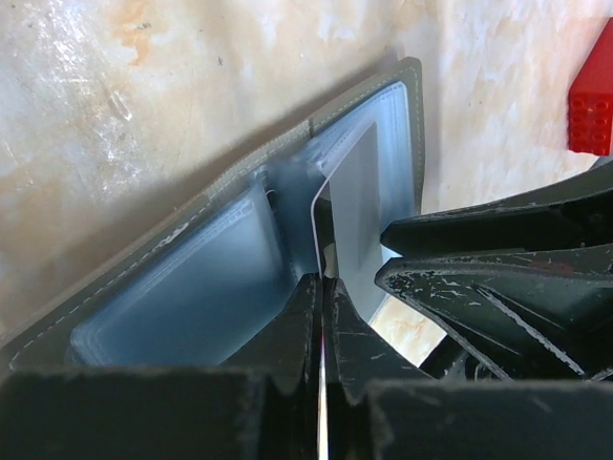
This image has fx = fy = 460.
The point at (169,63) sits 11.0cm from the camera.
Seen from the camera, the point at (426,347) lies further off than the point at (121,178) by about 16.2cm.
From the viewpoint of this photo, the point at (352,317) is 10.5cm away.
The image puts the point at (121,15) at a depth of 9.9cm.
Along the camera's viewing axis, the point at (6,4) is 8.5cm out.
